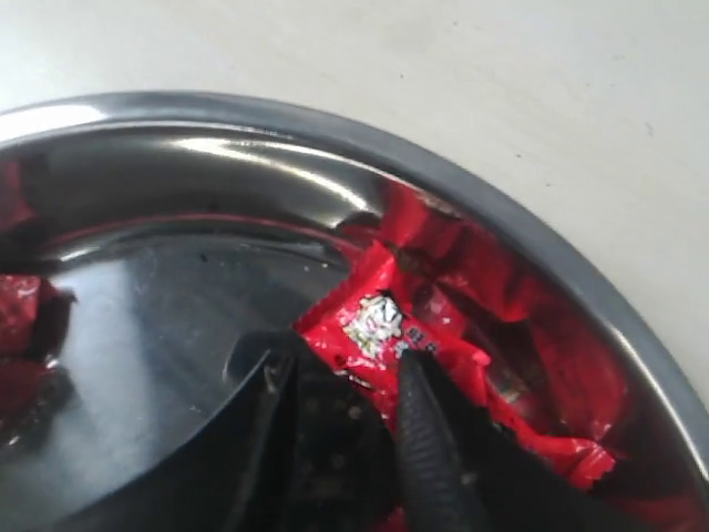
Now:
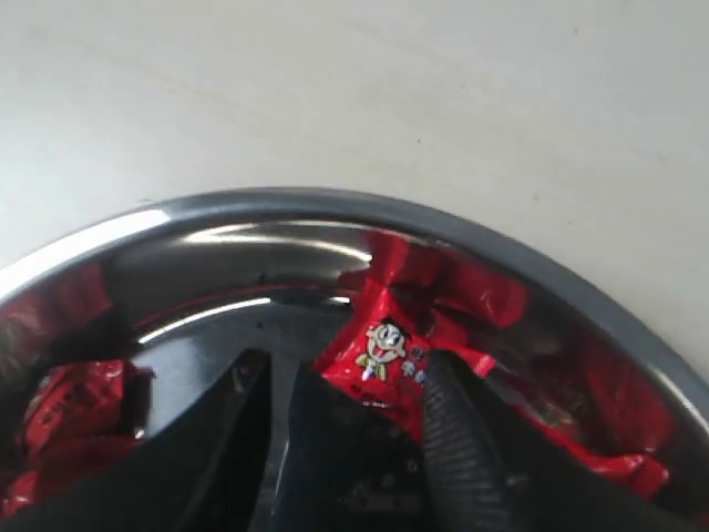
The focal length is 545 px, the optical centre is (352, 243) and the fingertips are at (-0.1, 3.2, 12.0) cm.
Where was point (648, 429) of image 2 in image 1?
[608, 419]
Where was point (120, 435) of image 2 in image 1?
[28, 360]
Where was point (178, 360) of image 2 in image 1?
[106, 286]
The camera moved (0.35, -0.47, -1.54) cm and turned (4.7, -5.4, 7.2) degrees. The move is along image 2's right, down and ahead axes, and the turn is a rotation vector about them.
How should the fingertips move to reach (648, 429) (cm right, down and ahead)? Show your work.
In image 1: (608, 419)
Lens distortion: small
Without the rotation = (608, 419) rotated by (-4.7, 5.4, -7.2) degrees = (708, 441)
Parallax in x = 708 - 648 = 60 px
Pixels from centre = 708 - 352 = 356 px
Depth = (focal length * move right - pixels from centre * move ahead) / parallax = (545 * 0.35 - 356 * (-1.54)) / 60 = (190.75 - (-548.24)) / 60 = 738.99 / 60 = 12.3 cm
Right of the camera = (x - centre x) * depth / focal length = (648 - 352) * 12.3 / 545 = 6.7 cm
Down from the camera = (y - centre y) * depth / focal length = (429 - 243) * 12.3 / 545 = 4.2 cm
Offset = (right, down, depth) - fingertips = (6.7, 4.2, 12.3) - (-0.1, 3.2, 12.0) = (6.8, 1.0, 0.3) cm
Between the fingers? no
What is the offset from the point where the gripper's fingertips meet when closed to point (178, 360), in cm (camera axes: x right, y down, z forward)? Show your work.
In image 1: (106, 286)
Lens distortion: small
Without the rotation = (106, 286) rotated by (-4.7, 5.4, -7.2) degrees = (173, 356)
Parallax in x = 173 - 178 = -5 px, too small to triangulate
Estimated depth: about 15.9 cm
Right of the camera = (x - centre x) * depth / focal length = (178 - 352) * 15.9 / 545 = -5.1 cm
Down from the camera = (y - centre y) * depth / focal length = (360 - 243) * 15.9 / 545 = 3.4 cm
Offset = (right, down, depth) - fingertips = (-5.1, 3.4, 15.9) - (-0.1, 3.2, 12.0) = (-5.0, 0.2, 3.9) cm
Between the fingers? no
